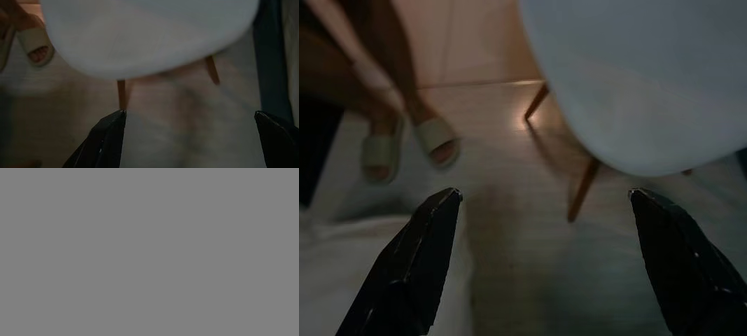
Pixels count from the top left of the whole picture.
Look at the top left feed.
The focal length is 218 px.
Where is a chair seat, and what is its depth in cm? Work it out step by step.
Pixel: (146, 15)
Edges: (45, 20), (253, 20)
Size in pixels = 253 - 45 = 208 px
True size ≈ 39.9 cm
Depth = focal length · true size / size in pixels = 218 · 39.9 / 208 = 41.8 cm
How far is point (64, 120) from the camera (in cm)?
82.5
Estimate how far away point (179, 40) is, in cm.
40.2
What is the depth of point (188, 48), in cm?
39.8
